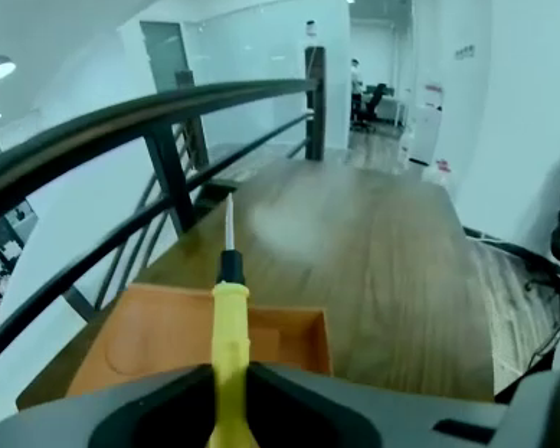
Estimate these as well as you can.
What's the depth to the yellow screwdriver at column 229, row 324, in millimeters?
101mm
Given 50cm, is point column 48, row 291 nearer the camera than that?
Yes
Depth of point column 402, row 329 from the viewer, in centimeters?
27.1cm
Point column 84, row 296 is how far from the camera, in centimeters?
132.7cm
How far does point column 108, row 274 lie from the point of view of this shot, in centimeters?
157.9cm
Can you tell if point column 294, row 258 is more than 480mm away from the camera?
No
